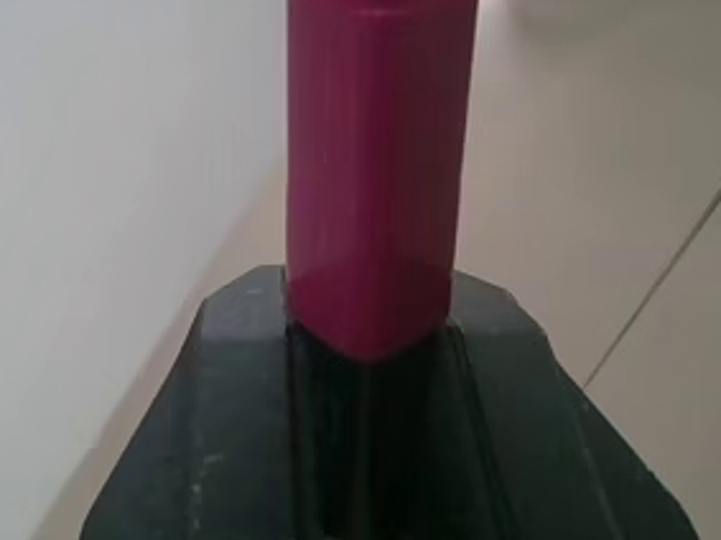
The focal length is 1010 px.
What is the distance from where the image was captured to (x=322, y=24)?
0.066 meters

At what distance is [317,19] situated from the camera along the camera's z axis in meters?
0.066

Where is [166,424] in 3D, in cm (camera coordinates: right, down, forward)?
(-1.3, 1.0, 6.8)

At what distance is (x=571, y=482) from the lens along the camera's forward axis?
6.6 cm

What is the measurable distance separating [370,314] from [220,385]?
0.039 ft

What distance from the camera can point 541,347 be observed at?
0.078m

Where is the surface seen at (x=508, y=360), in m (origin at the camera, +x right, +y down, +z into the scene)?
(0.011, 0.007, 0.076)

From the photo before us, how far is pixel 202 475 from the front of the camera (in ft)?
0.208

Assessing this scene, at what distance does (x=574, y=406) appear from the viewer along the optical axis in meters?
0.072

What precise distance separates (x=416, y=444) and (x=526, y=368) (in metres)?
0.010

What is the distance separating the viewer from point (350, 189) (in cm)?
6.9

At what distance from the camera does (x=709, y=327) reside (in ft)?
0.941

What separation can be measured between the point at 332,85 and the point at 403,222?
0.035 ft

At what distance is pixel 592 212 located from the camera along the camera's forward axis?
360 mm

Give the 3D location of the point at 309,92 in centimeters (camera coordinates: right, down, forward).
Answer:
(-0.4, -1.2, 6.9)
